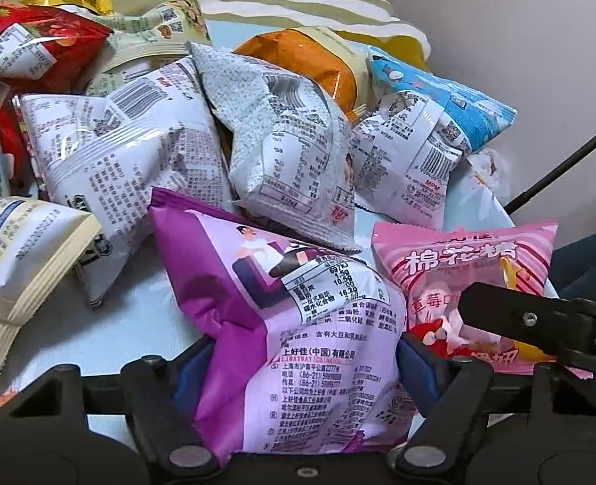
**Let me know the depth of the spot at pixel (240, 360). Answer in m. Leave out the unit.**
0.118

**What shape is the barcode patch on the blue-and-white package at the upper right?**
The barcode patch is roughly rectangular.

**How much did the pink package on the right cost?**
I can't tell its price from the photo.

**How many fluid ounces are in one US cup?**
8 fluid ounces

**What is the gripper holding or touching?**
The gripper is holding a purple snack bag with printed text on it.

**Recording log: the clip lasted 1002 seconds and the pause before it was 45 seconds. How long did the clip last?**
1002 seconds

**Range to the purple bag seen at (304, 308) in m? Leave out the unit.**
0.124

